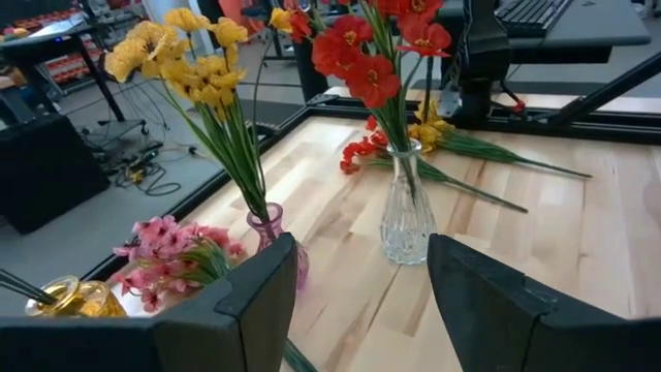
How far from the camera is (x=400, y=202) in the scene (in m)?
0.361

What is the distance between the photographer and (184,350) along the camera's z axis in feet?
0.138

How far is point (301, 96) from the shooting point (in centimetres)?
326.2

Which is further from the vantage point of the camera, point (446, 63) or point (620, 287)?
point (446, 63)

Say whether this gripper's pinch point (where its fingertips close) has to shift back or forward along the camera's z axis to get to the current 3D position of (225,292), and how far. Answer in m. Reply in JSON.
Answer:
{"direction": "back", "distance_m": 0.043}

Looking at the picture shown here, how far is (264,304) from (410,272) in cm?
33.1

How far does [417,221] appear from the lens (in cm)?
36.5

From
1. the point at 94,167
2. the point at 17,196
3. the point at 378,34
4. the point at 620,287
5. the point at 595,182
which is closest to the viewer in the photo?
the point at 378,34

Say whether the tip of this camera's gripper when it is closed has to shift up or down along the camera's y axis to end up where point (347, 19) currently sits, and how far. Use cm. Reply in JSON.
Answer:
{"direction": "up", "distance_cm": 14.1}

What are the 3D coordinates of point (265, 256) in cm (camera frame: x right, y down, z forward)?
(-1.8, 1.8, 8.7)

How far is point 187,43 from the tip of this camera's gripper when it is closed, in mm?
244

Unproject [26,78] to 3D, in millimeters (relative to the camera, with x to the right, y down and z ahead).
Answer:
(-2254, -814, 2431)

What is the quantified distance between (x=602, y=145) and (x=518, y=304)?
59.5 cm

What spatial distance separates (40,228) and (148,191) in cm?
69.4

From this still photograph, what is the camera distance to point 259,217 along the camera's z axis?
329 millimetres

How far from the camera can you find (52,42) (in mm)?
2484

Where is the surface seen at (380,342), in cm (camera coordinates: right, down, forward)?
(4.5, 14.7, 31.9)

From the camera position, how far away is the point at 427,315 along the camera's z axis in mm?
334

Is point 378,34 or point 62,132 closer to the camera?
point 378,34

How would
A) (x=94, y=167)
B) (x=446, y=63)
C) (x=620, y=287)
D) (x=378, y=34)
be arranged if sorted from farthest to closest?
1. (x=94, y=167)
2. (x=446, y=63)
3. (x=620, y=287)
4. (x=378, y=34)

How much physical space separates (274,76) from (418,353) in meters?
3.922

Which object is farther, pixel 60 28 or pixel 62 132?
pixel 60 28

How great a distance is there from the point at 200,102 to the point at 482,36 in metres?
0.468

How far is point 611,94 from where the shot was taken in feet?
1.592

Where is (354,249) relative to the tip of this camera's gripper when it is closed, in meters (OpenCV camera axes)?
(0.017, 0.057, 0.313)

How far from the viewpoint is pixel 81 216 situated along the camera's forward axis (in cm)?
220.8

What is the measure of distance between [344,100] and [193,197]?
411mm
